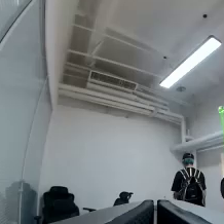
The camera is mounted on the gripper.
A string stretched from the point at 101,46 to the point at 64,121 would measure 154 cm.
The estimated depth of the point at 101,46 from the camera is 274 cm.
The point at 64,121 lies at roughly 304 cm from the camera.
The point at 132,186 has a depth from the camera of 290 cm.
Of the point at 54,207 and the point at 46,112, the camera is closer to the point at 54,207.
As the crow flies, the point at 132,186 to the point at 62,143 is 159 cm.
